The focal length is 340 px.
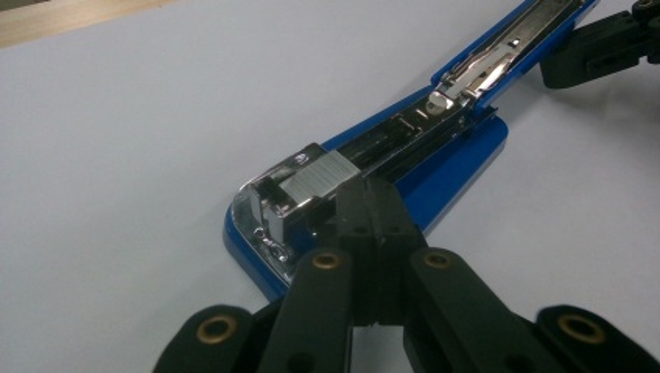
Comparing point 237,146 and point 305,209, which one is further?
point 237,146

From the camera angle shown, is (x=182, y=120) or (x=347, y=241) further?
(x=182, y=120)

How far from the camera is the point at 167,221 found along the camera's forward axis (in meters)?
0.128

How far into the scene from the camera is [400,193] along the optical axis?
12.6 centimetres

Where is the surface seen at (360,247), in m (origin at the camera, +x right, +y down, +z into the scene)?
(0.006, 0.013, 0.074)

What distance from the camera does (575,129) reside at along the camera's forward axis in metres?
0.177

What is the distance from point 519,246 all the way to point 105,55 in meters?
0.231

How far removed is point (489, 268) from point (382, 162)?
5.8cm

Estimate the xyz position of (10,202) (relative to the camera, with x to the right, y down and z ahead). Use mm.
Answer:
(-122, 6, 128)

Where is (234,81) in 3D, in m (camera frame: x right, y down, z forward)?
(-0.052, -0.057, 0.182)

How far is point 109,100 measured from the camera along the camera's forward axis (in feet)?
0.546

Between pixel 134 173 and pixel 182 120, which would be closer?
pixel 134 173

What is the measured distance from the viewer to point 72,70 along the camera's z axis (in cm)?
17.9

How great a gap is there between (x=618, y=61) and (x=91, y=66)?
0.901ft

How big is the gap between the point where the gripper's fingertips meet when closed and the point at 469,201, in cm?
5.7

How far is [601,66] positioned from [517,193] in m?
0.088

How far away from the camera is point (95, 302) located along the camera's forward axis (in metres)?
0.108

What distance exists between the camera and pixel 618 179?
15.7cm

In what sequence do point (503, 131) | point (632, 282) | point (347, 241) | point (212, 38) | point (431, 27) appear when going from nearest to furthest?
1. point (347, 241)
2. point (632, 282)
3. point (503, 131)
4. point (212, 38)
5. point (431, 27)

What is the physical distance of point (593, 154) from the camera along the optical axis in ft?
0.546

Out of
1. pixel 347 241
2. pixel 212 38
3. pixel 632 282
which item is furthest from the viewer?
pixel 212 38

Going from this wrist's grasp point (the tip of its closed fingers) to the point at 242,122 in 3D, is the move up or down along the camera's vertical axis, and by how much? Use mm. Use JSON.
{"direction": "up", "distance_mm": 39}

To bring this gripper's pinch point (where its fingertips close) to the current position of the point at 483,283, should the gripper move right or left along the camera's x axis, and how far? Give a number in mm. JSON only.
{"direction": "right", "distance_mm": 18}

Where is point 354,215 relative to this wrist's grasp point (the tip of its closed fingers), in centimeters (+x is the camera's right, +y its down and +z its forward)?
(-0.4, -0.1, -3.4)

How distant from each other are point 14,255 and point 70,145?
5.3cm

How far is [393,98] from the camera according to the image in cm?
18.2

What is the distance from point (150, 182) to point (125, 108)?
5.2cm
